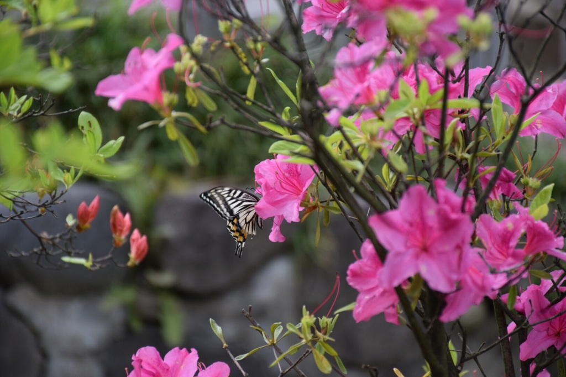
* **range the flower cluster near (141,76) to the green leaf near (497,117):** 0.224 m
* **camera depth of the point at (360,136):** 0.492 m
* **sensor-to-pink azalea flower near (423,240) distance:** 0.470 m
* **3D distance between the point at (360,136) and the pink azalea flower near (423,240):** 0.071 m
* **the point at (435,28) or the green leaf near (497,117) farther away:** the green leaf near (497,117)
* **greater camera distance (the point at (532,300), the point at (415,228)):** the point at (532,300)
* **depth to the flower cluster near (141,76):** 0.481 m
